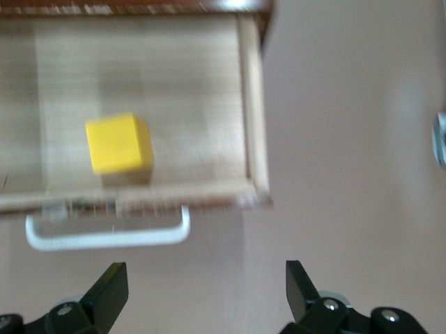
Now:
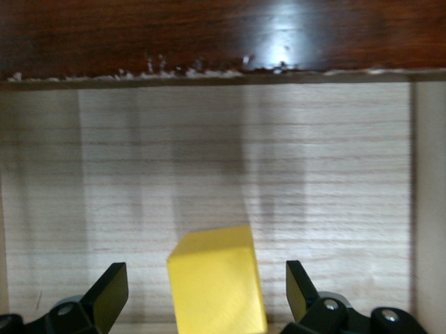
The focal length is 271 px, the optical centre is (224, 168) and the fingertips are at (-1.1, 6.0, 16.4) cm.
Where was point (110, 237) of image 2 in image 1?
[56, 133]
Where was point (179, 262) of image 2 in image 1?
[93, 127]
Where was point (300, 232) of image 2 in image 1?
[176, 125]
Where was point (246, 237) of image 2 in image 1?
[135, 115]
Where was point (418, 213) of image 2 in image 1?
[245, 114]
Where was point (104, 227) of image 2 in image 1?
[52, 126]
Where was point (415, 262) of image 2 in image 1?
[247, 145]
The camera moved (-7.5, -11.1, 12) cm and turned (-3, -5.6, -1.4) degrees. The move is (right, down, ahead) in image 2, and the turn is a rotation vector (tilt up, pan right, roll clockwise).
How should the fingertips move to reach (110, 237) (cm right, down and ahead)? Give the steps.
Same point in image 1: (56, 133)
Lens distortion: small
With the camera's turn undone = (56, 133) rotated by (3, 5.6, 1.4) degrees = (90, 117)
Shift in y = 117 - 237 = -120 px
Pixels from centre = 117 - 168 = -51 px
Depth = (focal length * move down - pixels from centre * move ahead) / shift = (271 * (-11.1) - (-51) * 12) / (-120) = (-3008.1 - (-612)) / (-120) = -2396.1 / (-120) = 20.0 cm
Right of the camera = (x - centre x) * depth / focal length = (110 - 224) * 20.0 / 271 = -8.4 cm
Down from the camera = (y - centre y) * depth / focal length = (237 - 168) * 20.0 / 271 = 5.1 cm
Offset = (right, down, depth) - fingertips = (-8.4, 5.1, 20.0) - (-1.1, 6.0, 16.4) = (-7.3, -0.9, 3.6) cm
Between the fingers? no
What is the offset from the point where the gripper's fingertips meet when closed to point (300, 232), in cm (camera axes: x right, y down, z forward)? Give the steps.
Same point in image 1: (176, 125)
Lens distortion: small
With the camera's turn undone = (176, 125) rotated by (3, 5.6, 1.4) degrees = (204, 110)
Shift in y = 110 - 232 = -122 px
Pixels from centre = 110 - 168 = -58 px
Depth = (focal length * move down - pixels from centre * move ahead) / shift = (271 * (-11.1) - (-58) * 12) / (-122) = (-3008.1 - (-696)) / (-122) = -2312.1 / (-122) = 19.0 cm
Right of the camera = (x - centre x) * depth / focal length = (300 - 224) * 19.0 / 271 = 5.3 cm
Down from the camera = (y - centre y) * depth / focal length = (232 - 168) * 19.0 / 271 = 4.5 cm
Offset = (right, down, depth) - fingertips = (5.3, 4.5, 19.0) - (-1.1, 6.0, 16.4) = (6.4, -1.5, 2.6) cm
Between the fingers? no
